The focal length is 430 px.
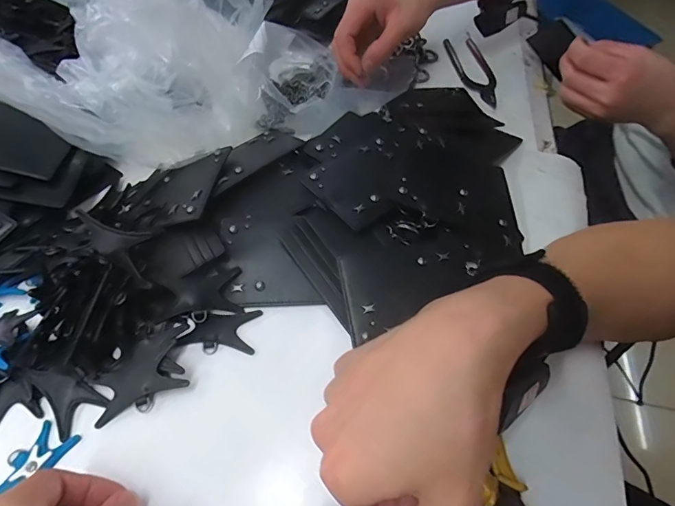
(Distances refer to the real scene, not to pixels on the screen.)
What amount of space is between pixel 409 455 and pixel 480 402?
41 mm

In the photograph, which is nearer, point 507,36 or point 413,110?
point 413,110

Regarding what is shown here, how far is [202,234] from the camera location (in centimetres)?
35.7

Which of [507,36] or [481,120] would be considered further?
[507,36]

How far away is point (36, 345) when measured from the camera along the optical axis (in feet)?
1.013

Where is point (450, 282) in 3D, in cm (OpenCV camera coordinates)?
(8.8, 2.3, 33.4)

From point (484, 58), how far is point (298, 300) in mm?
433

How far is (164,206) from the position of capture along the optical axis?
369mm

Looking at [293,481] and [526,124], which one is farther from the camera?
[526,124]

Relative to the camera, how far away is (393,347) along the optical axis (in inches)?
8.79

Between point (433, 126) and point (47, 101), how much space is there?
346mm

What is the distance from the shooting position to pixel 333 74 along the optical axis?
1.667ft

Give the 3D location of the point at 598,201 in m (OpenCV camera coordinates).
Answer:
(0.420, -0.082, 0.687)

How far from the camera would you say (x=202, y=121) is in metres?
0.419

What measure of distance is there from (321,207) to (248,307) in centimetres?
10.0

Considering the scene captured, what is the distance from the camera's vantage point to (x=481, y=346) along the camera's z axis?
201 millimetres

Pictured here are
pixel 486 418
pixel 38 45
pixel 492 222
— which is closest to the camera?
pixel 486 418

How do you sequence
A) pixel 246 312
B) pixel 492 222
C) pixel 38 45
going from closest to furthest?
pixel 246 312, pixel 492 222, pixel 38 45

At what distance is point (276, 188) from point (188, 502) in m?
0.239

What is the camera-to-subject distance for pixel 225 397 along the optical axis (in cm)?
30.5

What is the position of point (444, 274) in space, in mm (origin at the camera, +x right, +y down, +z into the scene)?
(84, 17, 337)

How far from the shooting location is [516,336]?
0.660 ft

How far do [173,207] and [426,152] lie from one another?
0.740ft
